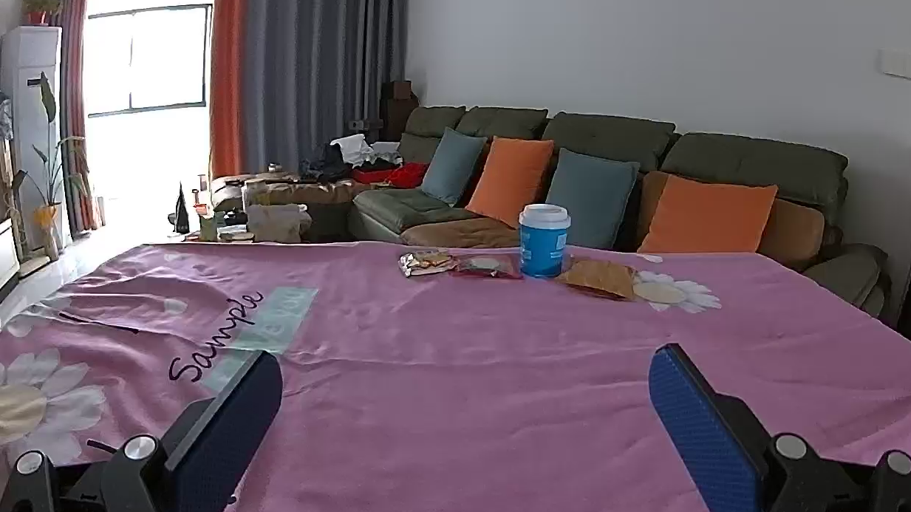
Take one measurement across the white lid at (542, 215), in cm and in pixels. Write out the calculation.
True size ≈ 5.7 cm
Endpoints: (519, 215), (569, 217)
Size in the image = √((569 − 519)² + (217 − 215)²) = 50 px
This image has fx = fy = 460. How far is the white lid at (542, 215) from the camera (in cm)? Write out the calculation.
Distance = focal length × true size / size in the image = 460 × 5.7 / 50 = 52.4 cm
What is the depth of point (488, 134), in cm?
247.4
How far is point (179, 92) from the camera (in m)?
3.320
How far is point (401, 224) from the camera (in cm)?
203.2
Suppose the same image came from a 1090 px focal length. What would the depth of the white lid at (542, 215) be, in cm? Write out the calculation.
Distance = focal length × true size / size in the image = 1090 × 5.7 / 50 = 124.3 cm
